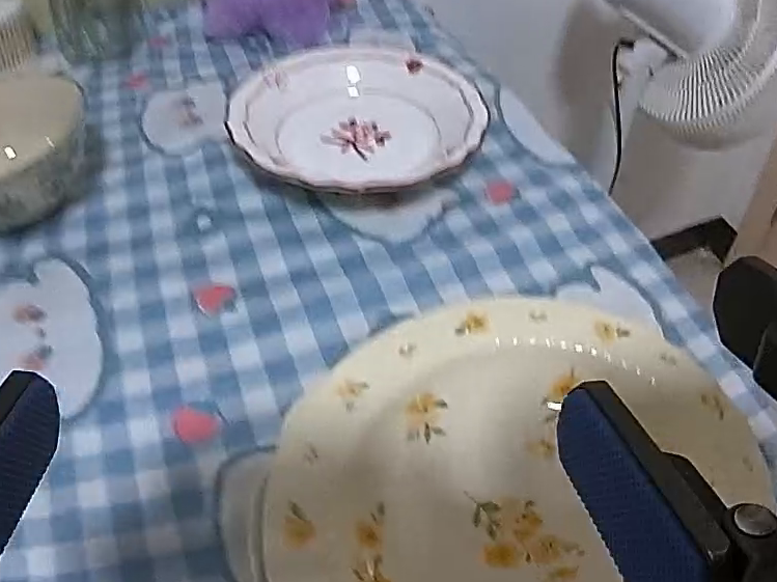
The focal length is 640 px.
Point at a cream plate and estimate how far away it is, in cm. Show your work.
Position in the image: (347, 117)
Endpoints: (227, 119), (488, 119)
Apparent size = 488 - 227 = 261 px
Physical size ≈ 17.4 cm
Distance from the camera = focal length * physical size / apparent size = 640 * 17.4 / 261 = 42.7 cm
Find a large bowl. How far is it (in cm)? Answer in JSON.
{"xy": [24, 117], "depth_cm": 41.5}
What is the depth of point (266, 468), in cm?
26.7
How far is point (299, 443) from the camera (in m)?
0.232
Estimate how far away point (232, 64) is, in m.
0.538
